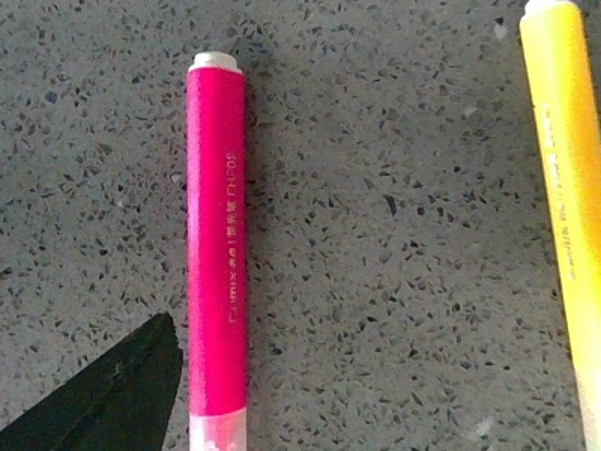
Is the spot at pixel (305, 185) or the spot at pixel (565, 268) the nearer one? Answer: The spot at pixel (565, 268)
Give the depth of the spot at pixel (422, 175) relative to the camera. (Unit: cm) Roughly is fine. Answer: 16 cm
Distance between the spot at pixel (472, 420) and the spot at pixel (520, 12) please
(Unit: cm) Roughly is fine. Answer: 11 cm
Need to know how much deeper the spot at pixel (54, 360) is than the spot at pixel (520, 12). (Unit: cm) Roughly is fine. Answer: 3 cm
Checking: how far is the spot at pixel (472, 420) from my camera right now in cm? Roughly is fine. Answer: 16 cm
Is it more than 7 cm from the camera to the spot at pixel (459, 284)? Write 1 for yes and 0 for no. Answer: 1
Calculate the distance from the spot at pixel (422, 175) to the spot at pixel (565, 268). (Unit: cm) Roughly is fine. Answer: 4 cm
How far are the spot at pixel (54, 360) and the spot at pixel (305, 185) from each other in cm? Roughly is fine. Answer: 9 cm
